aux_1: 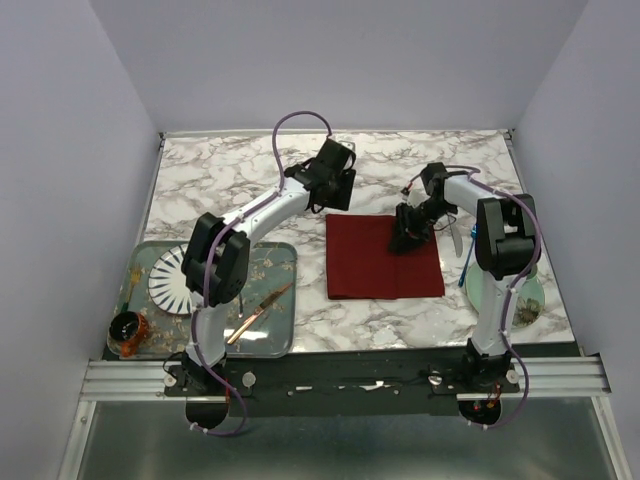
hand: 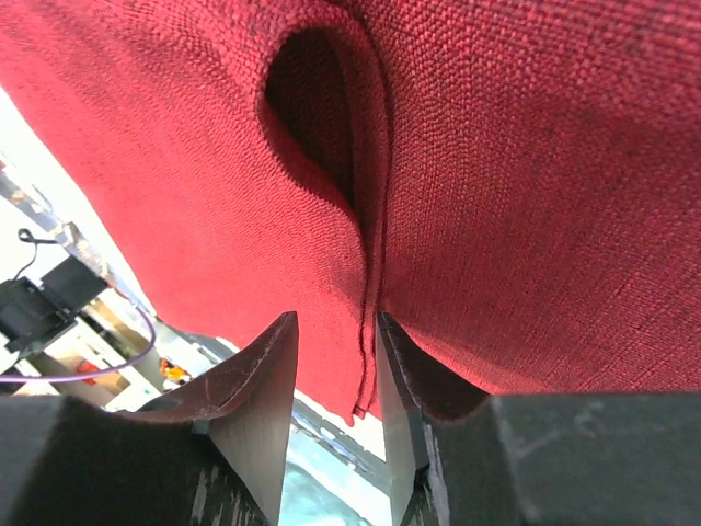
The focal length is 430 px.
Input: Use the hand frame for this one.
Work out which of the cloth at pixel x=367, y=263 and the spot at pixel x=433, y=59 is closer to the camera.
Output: The spot at pixel x=433, y=59.
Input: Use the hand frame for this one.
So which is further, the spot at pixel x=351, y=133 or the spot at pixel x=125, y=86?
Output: The spot at pixel x=125, y=86.
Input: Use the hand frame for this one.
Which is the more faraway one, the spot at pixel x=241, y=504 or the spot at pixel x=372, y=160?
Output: The spot at pixel x=372, y=160.
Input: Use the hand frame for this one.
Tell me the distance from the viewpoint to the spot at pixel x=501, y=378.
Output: 5.5 inches.
